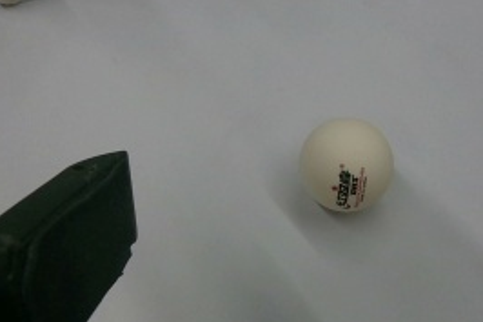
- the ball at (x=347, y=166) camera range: 150 millimeters.
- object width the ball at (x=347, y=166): 37 millimeters.
